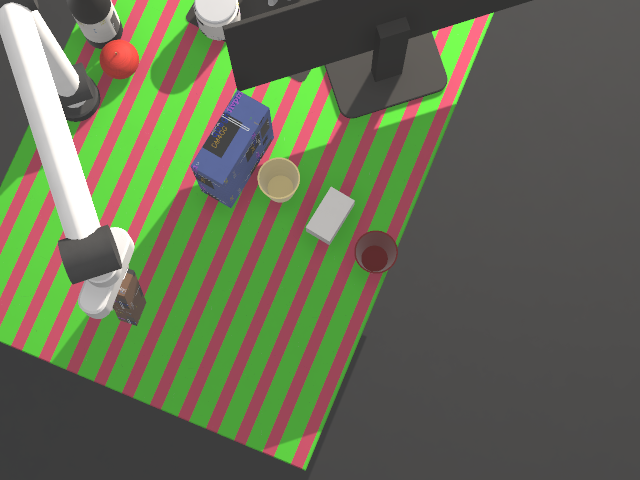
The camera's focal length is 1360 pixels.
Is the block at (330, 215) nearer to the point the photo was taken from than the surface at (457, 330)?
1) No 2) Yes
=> 2) Yes
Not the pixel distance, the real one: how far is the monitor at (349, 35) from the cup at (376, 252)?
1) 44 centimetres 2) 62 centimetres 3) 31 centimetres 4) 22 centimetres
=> 1) 44 centimetres
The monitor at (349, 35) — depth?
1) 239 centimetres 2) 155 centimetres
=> 1) 239 centimetres
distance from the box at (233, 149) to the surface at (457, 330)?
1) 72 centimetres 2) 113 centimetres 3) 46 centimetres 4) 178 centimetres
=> 2) 113 centimetres
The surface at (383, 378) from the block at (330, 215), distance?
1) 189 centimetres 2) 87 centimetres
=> 2) 87 centimetres
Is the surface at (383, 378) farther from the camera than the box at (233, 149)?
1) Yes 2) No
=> 1) Yes
